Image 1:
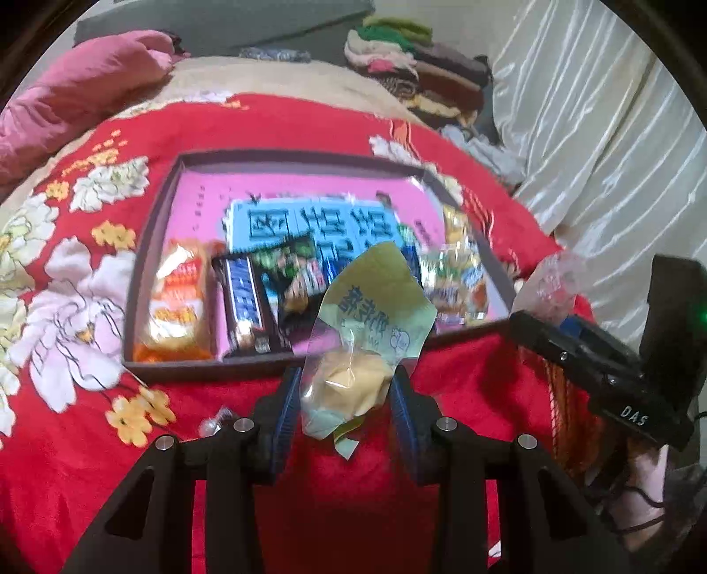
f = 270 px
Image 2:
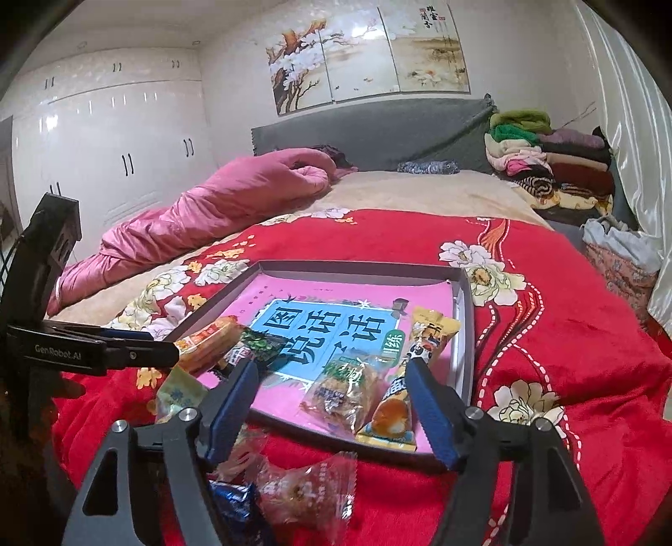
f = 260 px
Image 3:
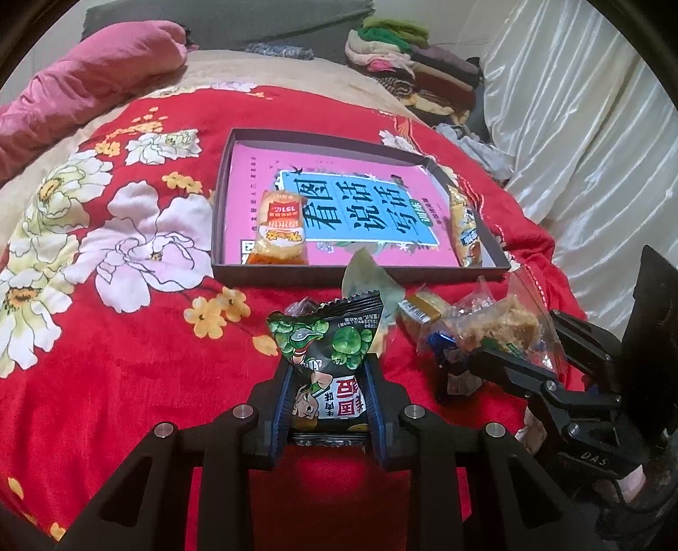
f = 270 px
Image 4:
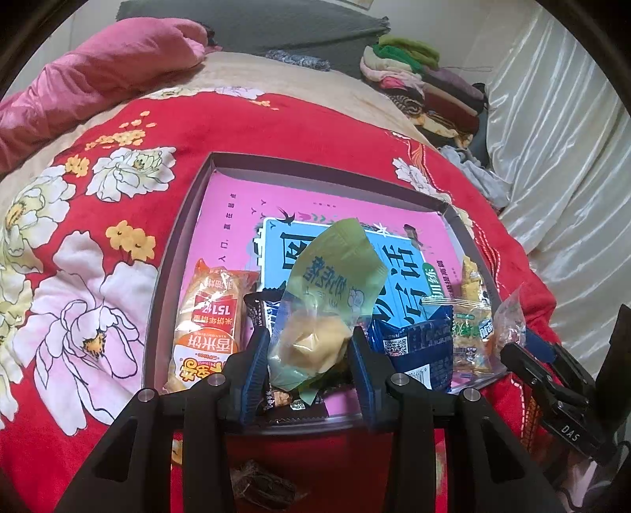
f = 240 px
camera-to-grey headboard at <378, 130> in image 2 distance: 171.3 centimeters.
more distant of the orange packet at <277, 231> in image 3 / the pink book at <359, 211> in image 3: The pink book.
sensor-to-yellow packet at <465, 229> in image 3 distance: 26.9 centimeters.
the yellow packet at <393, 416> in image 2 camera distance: 14.5 centimeters.
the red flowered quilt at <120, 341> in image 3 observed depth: 12.1 centimeters.
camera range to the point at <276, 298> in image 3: 17.8 centimeters.
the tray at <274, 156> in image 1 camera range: 25.7 centimeters.
